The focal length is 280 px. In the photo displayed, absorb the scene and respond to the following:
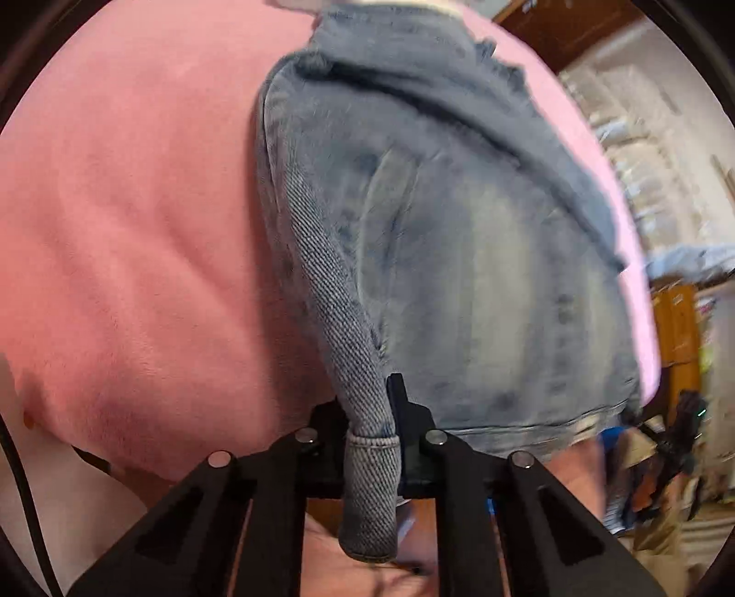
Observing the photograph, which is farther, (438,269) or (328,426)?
(438,269)

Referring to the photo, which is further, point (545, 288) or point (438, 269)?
point (545, 288)

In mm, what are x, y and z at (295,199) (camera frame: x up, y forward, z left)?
(40, 91, 25)

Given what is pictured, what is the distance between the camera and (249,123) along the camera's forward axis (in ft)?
0.38

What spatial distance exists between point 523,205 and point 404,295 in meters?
0.16

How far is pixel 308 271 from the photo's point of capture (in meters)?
0.09

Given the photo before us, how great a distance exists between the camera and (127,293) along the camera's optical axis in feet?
0.27

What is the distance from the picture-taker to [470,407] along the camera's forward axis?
0.15m

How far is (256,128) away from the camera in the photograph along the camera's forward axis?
113 mm

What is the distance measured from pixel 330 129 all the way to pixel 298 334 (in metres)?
0.12

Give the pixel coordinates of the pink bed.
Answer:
(137, 229)

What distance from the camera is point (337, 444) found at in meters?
0.08

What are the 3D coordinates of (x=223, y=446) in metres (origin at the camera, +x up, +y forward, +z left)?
(-0.054, 0.095, 0.058)

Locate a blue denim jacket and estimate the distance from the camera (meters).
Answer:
[459, 253], 0.157 meters

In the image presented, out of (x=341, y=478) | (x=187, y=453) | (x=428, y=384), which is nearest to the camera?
(x=341, y=478)

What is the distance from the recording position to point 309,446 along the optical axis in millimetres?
74

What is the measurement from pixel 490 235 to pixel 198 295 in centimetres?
17.4

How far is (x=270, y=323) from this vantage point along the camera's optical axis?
0.11 metres

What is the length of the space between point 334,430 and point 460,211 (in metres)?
0.15

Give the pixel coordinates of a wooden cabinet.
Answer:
[679,321]
